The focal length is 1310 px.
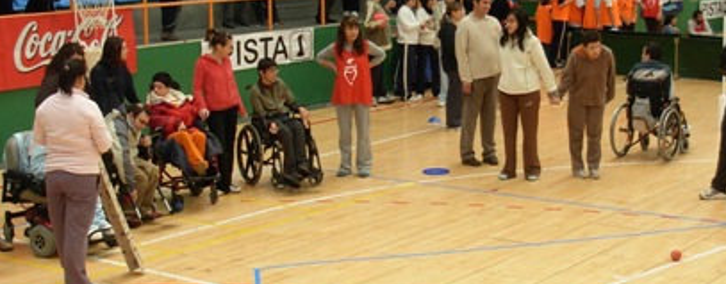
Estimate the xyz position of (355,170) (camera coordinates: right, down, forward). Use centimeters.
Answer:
(-7, 29, 1352)

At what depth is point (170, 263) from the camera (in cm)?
997

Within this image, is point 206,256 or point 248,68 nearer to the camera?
point 206,256

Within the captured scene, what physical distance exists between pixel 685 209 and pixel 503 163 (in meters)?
2.70

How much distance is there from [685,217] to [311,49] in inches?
308

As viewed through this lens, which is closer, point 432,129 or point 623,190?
point 623,190

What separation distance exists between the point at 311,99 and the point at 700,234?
8.31 meters

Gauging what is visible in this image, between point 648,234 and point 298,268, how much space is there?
295cm

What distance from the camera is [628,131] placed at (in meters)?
14.0

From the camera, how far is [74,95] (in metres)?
8.90

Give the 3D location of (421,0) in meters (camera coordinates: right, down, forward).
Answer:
(0.82, -1.97, 18.28)

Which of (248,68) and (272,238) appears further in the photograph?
(248,68)

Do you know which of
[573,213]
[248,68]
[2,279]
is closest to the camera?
[2,279]

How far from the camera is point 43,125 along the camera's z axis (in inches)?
348

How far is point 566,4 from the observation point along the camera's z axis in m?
21.0

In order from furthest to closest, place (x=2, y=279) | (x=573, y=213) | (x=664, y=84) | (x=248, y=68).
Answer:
(x=248, y=68)
(x=664, y=84)
(x=573, y=213)
(x=2, y=279)

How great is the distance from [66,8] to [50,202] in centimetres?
836

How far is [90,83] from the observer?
37.2ft

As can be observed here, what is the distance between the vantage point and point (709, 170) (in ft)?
43.9

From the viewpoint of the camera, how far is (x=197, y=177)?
11.7 metres

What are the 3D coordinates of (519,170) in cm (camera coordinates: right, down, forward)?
(163, 30, 1360)

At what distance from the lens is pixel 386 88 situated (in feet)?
62.1

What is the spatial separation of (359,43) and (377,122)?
400 cm
